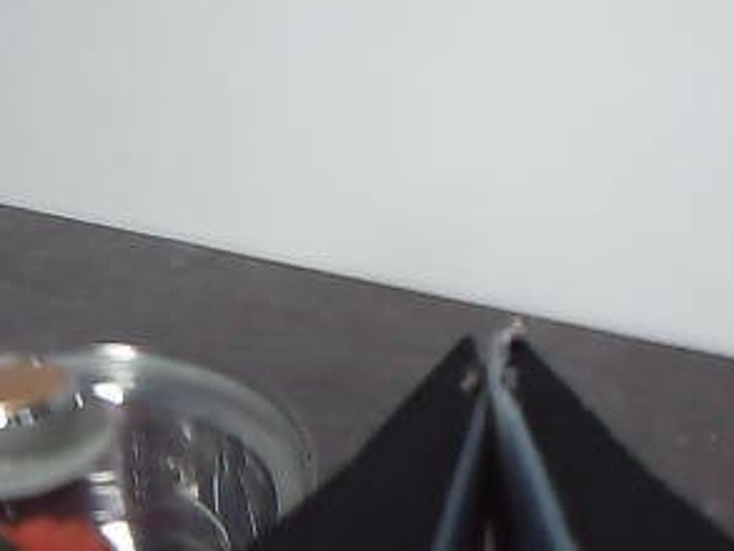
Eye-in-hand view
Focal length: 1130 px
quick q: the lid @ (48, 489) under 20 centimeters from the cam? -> no
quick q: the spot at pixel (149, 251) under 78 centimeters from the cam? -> no
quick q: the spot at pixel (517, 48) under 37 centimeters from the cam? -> no
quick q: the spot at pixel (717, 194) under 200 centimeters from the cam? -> yes
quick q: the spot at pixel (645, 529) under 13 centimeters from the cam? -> yes
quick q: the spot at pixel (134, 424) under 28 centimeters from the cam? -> no
